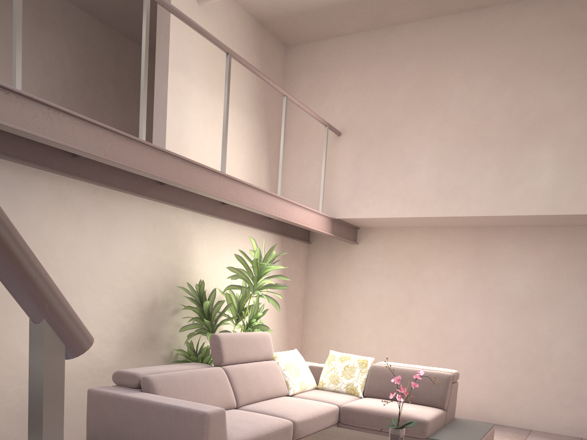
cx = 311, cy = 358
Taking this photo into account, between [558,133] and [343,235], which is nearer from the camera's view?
[558,133]

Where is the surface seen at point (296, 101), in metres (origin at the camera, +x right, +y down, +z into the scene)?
(-0.14, -2.50, 5.06)

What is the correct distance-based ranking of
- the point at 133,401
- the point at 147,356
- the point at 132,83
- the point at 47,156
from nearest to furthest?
the point at 133,401 → the point at 47,156 → the point at 147,356 → the point at 132,83

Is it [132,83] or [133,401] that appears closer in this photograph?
[133,401]

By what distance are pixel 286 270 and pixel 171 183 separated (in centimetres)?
295

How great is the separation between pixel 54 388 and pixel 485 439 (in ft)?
13.8

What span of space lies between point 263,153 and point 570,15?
3298 millimetres

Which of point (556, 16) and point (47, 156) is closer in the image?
point (47, 156)

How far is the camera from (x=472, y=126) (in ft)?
17.3

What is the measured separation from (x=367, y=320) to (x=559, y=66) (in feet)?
10.8

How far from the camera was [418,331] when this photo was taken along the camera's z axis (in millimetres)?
6366

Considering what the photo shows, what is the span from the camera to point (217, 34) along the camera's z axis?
5.15 m

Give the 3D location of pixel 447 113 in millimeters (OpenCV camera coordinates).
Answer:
(1417, -2538, 5378)

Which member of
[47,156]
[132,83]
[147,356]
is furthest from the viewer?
[132,83]

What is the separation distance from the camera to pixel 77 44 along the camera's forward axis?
571 cm

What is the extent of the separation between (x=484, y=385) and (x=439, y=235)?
1848 millimetres

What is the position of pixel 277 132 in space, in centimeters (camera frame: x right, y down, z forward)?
(-41, -273, 624)

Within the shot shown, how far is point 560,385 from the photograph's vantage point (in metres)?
5.65

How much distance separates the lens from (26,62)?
5.24 metres

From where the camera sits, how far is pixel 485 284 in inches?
235

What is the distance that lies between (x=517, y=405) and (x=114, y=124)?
5777 millimetres

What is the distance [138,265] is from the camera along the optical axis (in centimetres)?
447

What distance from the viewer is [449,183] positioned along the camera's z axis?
17.8 feet
